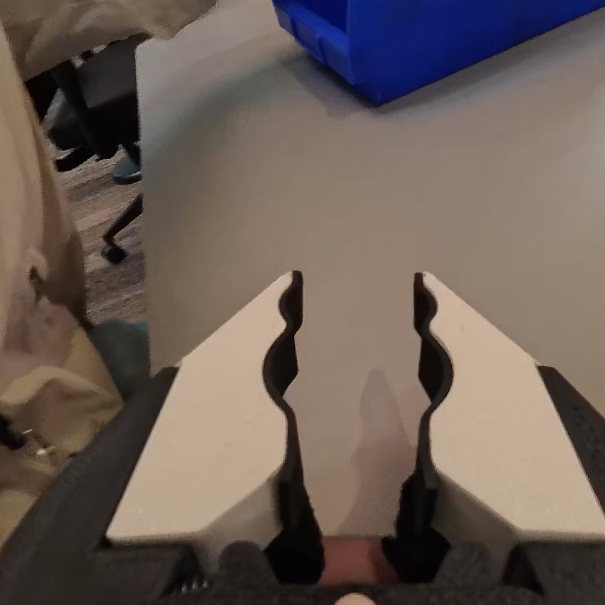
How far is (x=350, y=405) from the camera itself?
0.648 feet

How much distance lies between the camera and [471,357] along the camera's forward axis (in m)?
0.091

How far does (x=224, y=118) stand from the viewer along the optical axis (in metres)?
0.447

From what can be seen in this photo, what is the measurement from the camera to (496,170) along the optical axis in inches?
10.71

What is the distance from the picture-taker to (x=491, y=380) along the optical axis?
84 mm

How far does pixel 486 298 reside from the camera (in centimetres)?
21.0

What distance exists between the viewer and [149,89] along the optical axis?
561 mm

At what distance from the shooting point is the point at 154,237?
34.2 centimetres

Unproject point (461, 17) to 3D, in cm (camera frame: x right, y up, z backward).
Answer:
(12.8, 22.3, -33.8)

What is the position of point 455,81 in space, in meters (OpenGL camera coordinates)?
(0.133, 0.186, -0.362)

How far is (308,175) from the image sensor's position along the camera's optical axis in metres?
0.337
